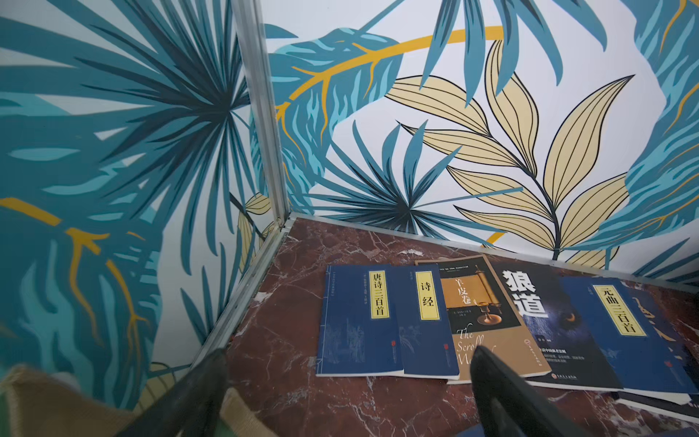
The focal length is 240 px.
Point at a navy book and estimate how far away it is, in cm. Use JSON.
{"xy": [358, 340], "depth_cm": 38.7}
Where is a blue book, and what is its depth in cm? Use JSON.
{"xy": [428, 354], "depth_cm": 37.5}
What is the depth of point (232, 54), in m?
0.390
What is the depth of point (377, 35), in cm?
38.6
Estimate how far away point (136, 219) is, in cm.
27.4
